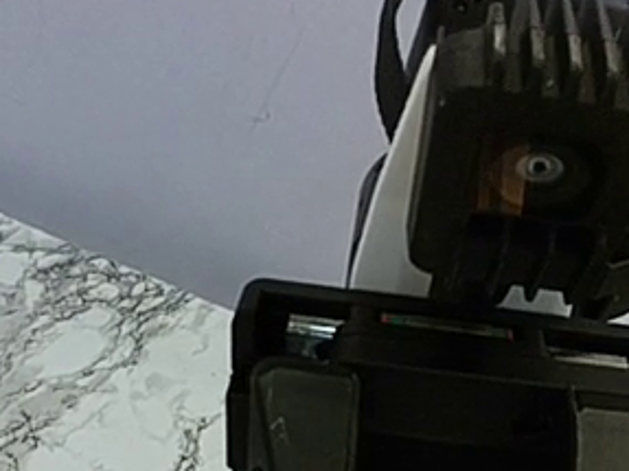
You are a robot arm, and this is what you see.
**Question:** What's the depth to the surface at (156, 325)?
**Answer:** ~0.654 m

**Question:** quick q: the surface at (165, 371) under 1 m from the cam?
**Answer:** yes

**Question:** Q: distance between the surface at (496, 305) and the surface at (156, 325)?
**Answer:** ~0.515 m

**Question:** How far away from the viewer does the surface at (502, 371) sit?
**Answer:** ~0.153 m

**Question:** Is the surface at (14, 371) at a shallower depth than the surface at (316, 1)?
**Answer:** yes

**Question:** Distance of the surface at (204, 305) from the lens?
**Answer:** ~0.706 m

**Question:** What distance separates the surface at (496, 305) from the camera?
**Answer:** ~0.179 m

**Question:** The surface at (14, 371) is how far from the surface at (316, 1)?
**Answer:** ~0.404 m

